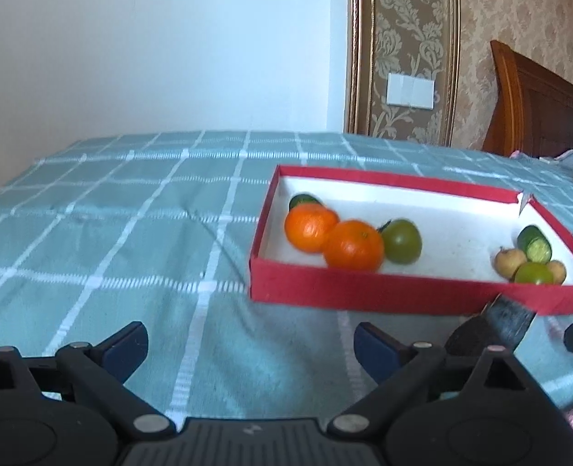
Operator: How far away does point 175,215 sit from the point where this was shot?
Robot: 317 mm
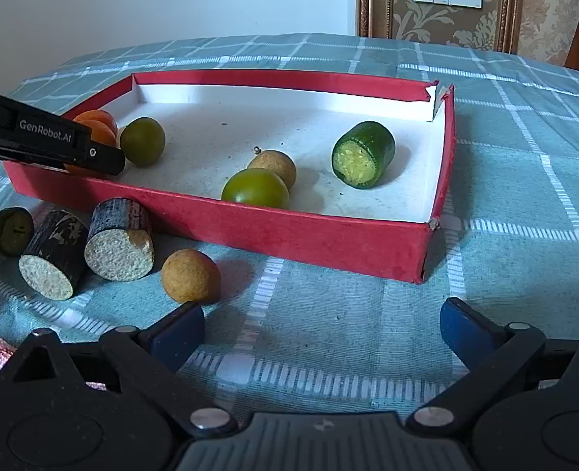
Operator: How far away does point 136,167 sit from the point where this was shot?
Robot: 263 mm
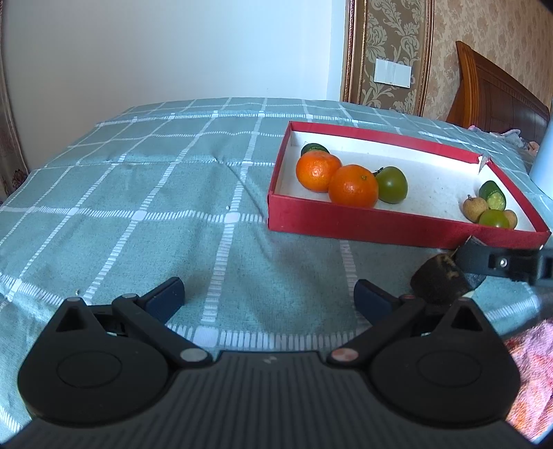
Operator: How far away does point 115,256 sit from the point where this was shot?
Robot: 171 mm
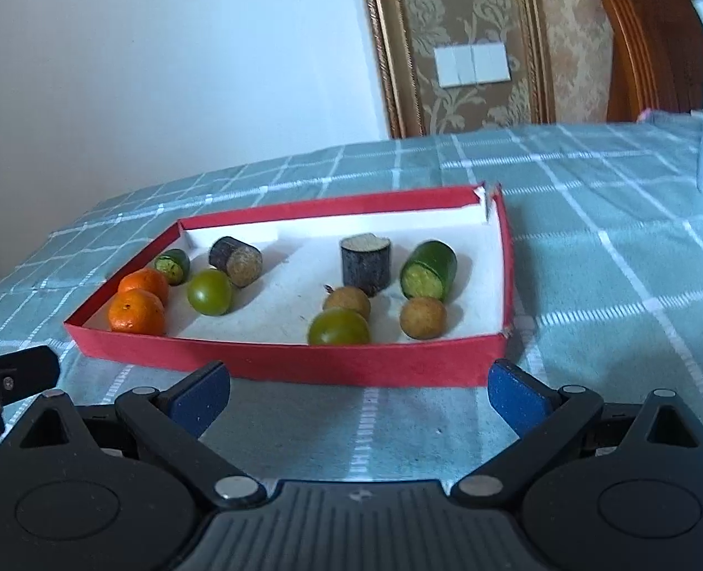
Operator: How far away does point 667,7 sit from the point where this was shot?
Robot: 704 mm
